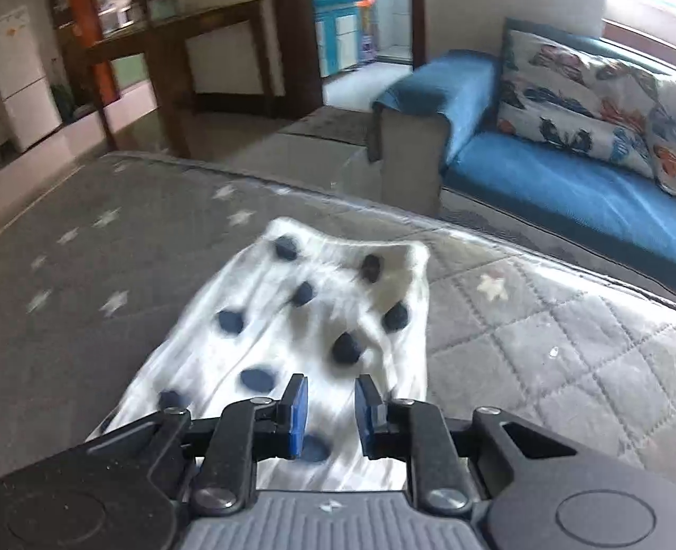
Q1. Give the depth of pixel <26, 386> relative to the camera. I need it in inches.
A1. 7.4 in.

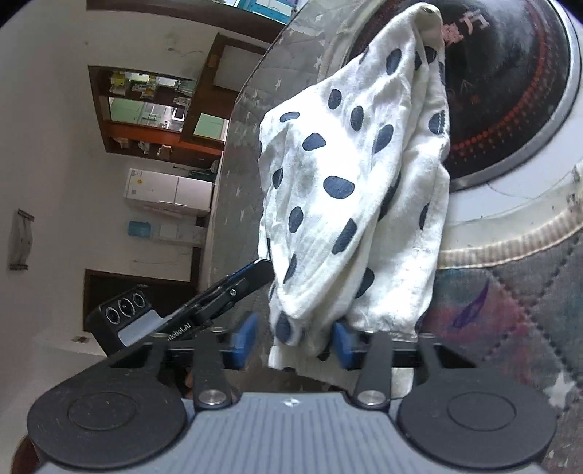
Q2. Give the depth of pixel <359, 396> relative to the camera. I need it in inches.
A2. 2.2 in.

